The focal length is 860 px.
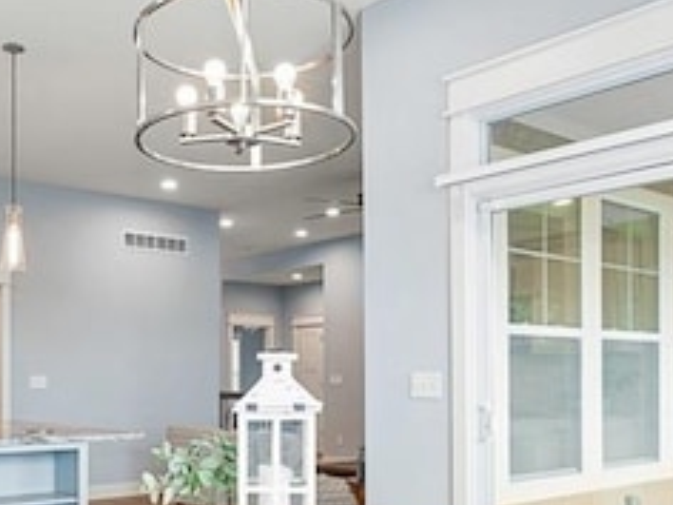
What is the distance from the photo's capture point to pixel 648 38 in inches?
133

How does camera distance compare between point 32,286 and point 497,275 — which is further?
point 32,286

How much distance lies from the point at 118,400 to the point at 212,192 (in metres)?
2.26

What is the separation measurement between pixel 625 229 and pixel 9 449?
2.92 m

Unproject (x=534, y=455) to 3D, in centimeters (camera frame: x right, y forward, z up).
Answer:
(83, 373, -88)

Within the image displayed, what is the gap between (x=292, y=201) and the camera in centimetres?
892

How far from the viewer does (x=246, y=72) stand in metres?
2.37

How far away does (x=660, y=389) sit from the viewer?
11.2 feet

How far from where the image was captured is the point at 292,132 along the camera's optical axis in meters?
2.63

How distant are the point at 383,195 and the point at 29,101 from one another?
2.80m

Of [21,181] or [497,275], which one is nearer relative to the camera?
[497,275]

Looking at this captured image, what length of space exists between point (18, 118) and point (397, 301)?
11.2 ft

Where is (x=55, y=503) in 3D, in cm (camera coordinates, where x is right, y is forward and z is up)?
(-144, 414, -128)

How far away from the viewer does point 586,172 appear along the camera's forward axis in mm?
3524

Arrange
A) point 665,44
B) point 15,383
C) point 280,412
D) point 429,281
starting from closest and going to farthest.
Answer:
point 280,412
point 665,44
point 429,281
point 15,383

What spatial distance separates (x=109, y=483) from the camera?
7.90 metres

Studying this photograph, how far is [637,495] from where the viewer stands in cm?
344

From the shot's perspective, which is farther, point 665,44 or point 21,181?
point 21,181

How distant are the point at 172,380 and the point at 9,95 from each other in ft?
12.9

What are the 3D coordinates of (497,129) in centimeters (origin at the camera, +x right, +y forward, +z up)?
(67, 395, 51)

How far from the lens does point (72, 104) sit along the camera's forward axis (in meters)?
5.76

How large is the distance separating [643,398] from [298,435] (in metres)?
2.06

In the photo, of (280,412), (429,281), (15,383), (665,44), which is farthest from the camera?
(15,383)
